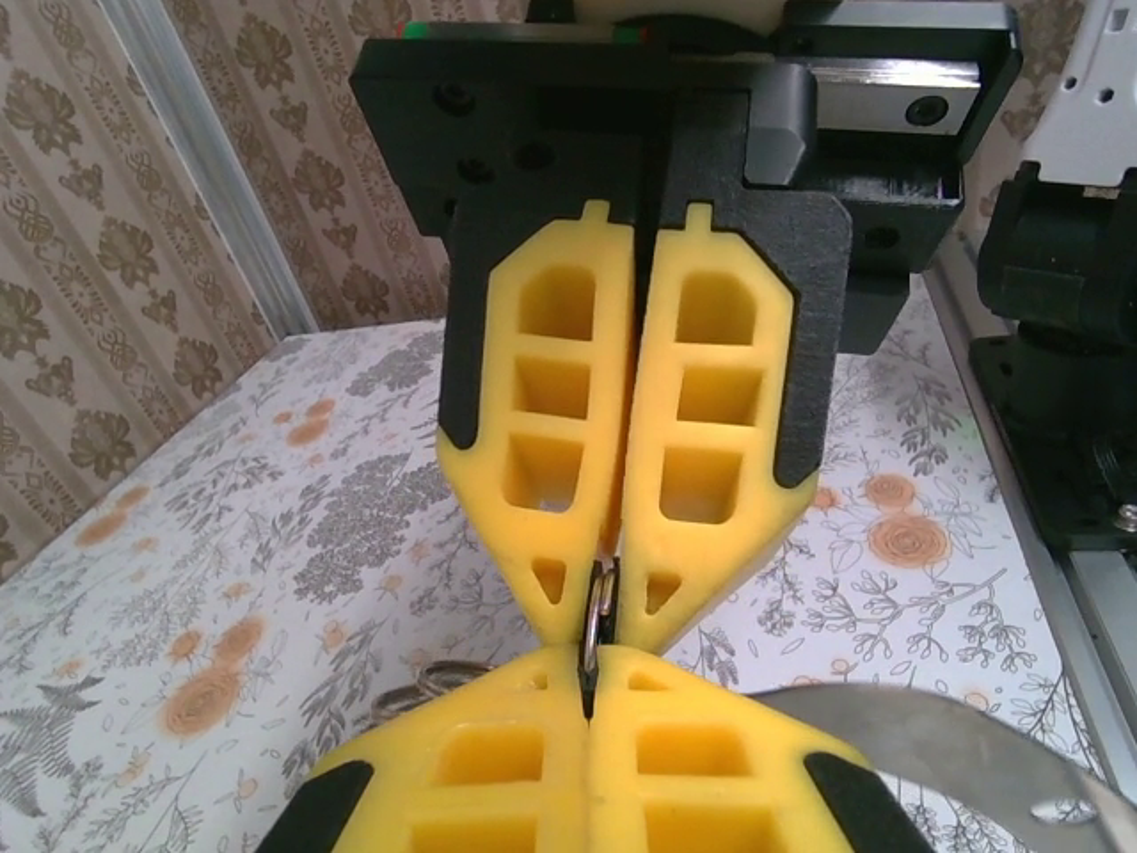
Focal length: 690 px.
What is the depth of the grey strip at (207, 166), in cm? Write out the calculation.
True size ≈ 5.7 cm
Edges: (190, 175), (236, 152)
Size in pixels = sqrt((236 - 190)^2 + (175 - 152)^2) = 51 px
Distance from the camera = focal length * true size / size in pixels = 690 * 5.7 / 51 = 77.1 cm
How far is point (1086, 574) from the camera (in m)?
0.33
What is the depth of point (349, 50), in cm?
68.4
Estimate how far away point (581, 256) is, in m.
0.10
